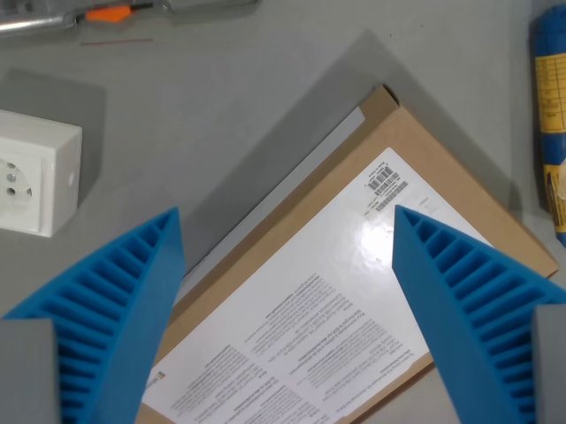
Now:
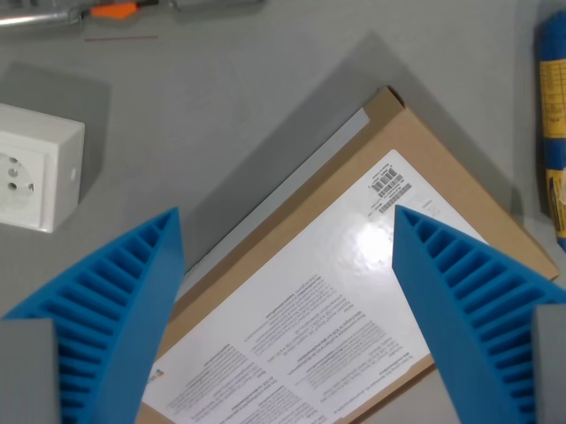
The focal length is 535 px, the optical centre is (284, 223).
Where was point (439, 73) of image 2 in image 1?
[434, 71]
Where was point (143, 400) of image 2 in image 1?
[145, 401]
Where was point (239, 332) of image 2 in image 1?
[239, 333]
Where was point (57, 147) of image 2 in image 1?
[55, 152]
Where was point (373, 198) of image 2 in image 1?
[370, 196]
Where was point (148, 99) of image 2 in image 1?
[144, 102]
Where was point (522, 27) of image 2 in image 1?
[516, 23]
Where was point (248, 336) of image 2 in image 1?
[248, 337]
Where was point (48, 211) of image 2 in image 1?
[46, 215]
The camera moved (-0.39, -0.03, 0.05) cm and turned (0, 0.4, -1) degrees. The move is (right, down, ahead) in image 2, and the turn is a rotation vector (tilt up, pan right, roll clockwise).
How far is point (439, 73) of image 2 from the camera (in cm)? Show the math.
In image 1: (434, 71)
Lens distortion: small
Without the rotation = (434, 71) rotated by (0, -0.4, 1) degrees = (433, 74)
Shift in x = 433 - 439 = -6 px, too small to triangulate
Estimated depth ≈ 34.3 cm
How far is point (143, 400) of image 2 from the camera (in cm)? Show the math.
In image 1: (145, 401)
Lens distortion: small
Without the rotation = (145, 401) rotated by (0, -0.4, 1) degrees = (138, 399)
Shift in x = 138 - 143 = -5 px, too small to triangulate
Estimated depth ≈ 37.9 cm
